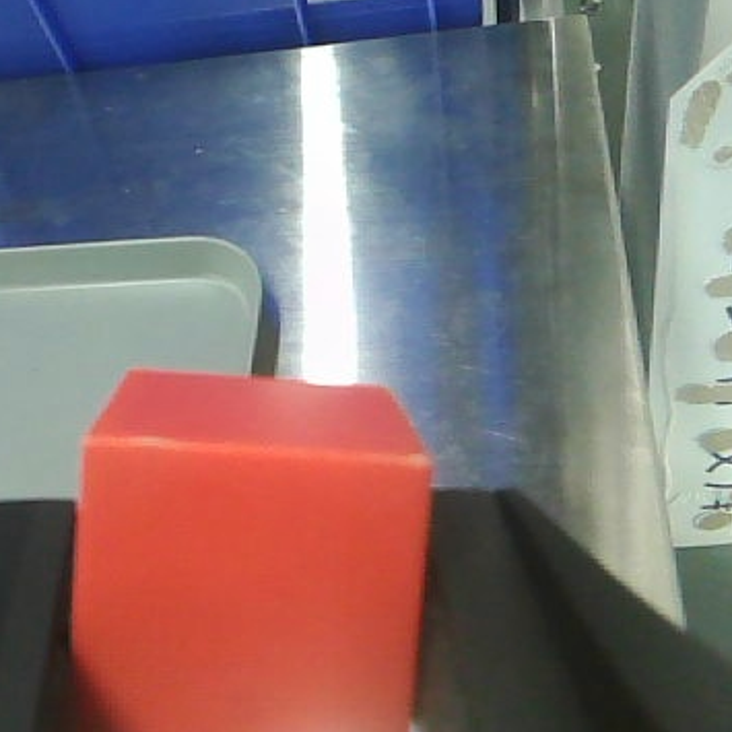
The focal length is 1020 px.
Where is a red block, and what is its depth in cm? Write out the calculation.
Pixel: (252, 516)
Edges: (74, 567), (422, 590)
Apparent span = sqrt((422 - 74)^2 + (590 - 567)^2) = 349 px
True span: about 3.3 cm
Depth = focal length * true span / apparent span = 1020 * 3.3 / 349 = 9.6 cm
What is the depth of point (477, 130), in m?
0.440
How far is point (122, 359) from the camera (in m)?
0.395
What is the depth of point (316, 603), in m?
0.098
